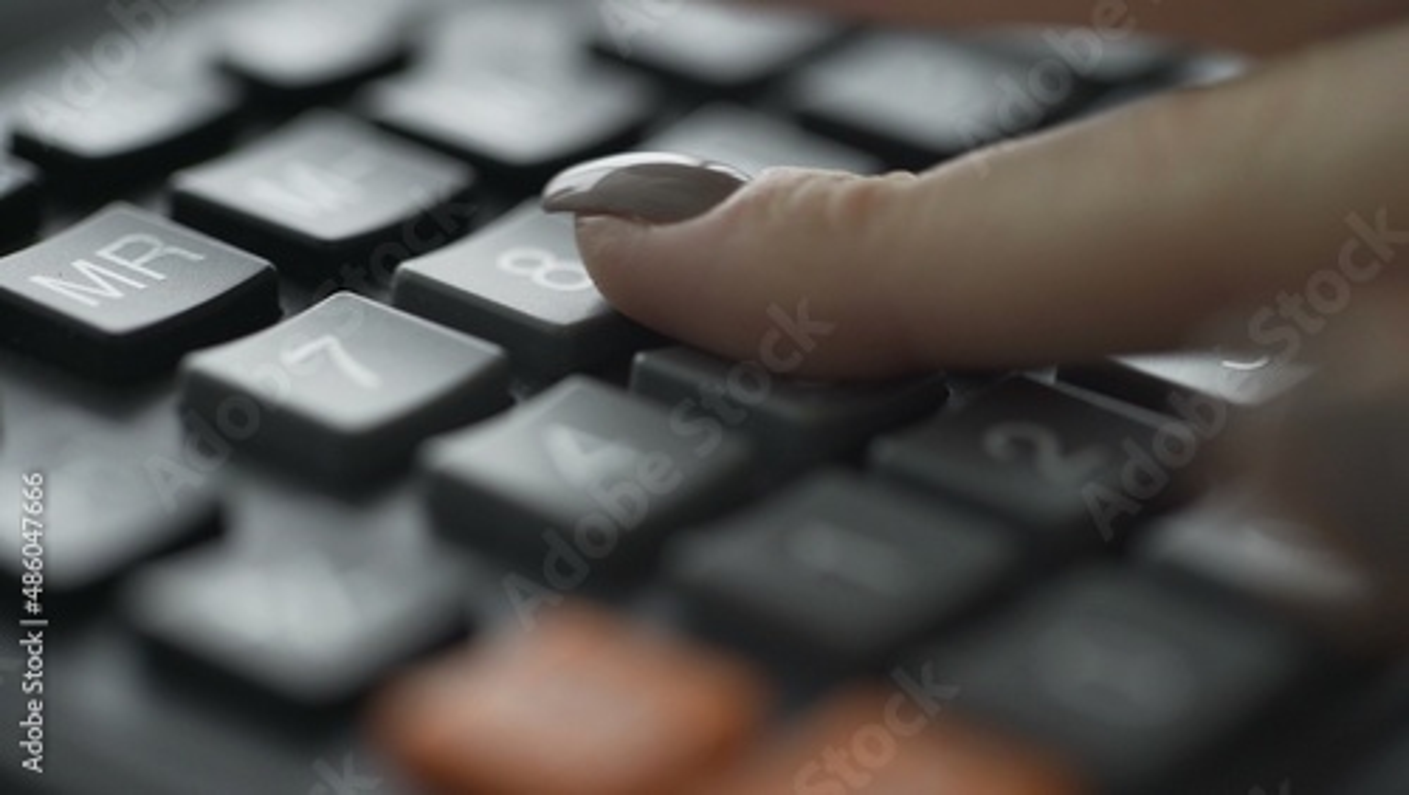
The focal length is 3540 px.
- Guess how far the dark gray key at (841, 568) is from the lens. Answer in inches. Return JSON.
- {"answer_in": 6.5}
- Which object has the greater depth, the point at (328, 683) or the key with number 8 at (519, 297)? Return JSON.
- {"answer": "key with number 8 at (519, 297)"}
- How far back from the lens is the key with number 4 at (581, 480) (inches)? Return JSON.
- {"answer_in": 6.7}
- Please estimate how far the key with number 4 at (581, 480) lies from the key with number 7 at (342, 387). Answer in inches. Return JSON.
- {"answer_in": 0.6}
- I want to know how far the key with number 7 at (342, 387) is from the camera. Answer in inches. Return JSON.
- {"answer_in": 7.0}
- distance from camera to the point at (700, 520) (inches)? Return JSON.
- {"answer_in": 6.7}
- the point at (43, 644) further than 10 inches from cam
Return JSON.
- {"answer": false}
